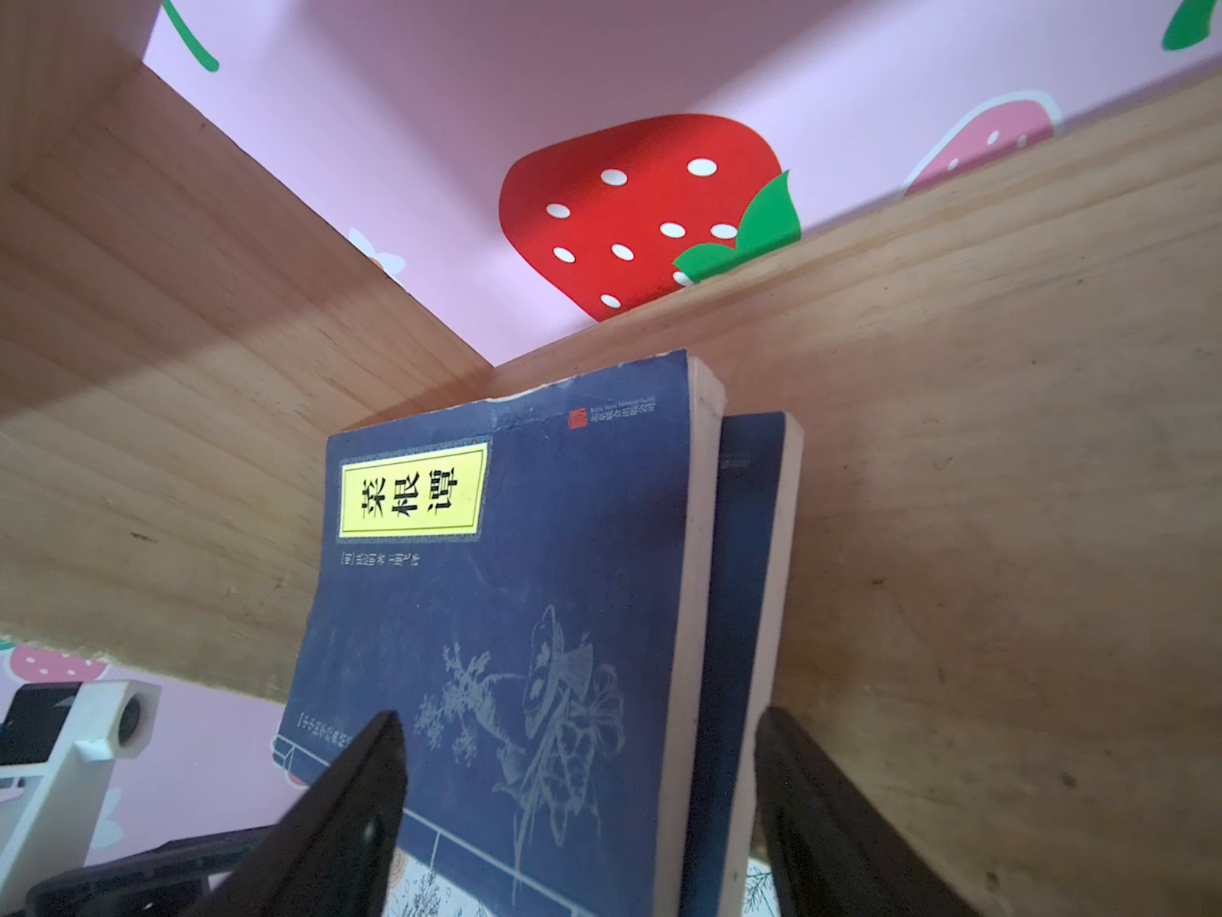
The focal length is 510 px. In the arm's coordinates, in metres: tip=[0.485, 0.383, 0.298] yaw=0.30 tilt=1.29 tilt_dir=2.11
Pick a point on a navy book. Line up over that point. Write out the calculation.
Navy book: pixel (758, 479)
Going straight down, the gripper lands at: (637, 765)
Gap right in the picture ≈ 0.039 m
Gap up in the picture ≈ 0.054 m
Picture right, in the arm's axes = (cos(yaw), sin(yaw)) = (cos(0.30), sin(0.30)) = (0.955, 0.296)
Picture up, in the arm's axes = (-sin(yaw), cos(yaw)) = (-0.296, 0.955)
Move = gap right × picture right + gap up × picture up = 0.039 × (0.955, 0.296) + 0.054 × (-0.296, 0.955) = (0.021, 0.063) m
Target = tip + move = (0.485, 0.383) + (0.021, 0.063) = (0.506, 0.446) m
Distance to move = √(0.021² + 0.063²) = 0.066 m
Lined up already (within 0.02 m)? 0.066 ≥ 0.02, so no
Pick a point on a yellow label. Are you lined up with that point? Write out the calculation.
Yellow label: pixel (407, 494)
Going straight down, the gripper lands at: (637, 765)
Gap right in the picture ≈ -0.078 m
Gap up in the picture ≈ 0.088 m
Picture right, in the arm's axes = (cos(yaw), sin(yaw)) = (cos(0.30), sin(0.30)) = (0.955, 0.296)
Picture up, in the arm's axes = (-sin(yaw), cos(yaw)) = (-0.296, 0.955)
Move = gap right × picture right + gap up × picture up = -0.078 × (0.955, 0.296) + 0.088 × (-0.296, 0.955) = (-0.101, 0.061) m
Target = tip + move = (0.485, 0.383) + (-0.101, 0.061) = (0.384, 0.444) m
Distance to move = √((-0.101)² + 0.061²) = 0.118 m
Lined up (within 0.02 m)? 0.118 ≥ 0.02, so no
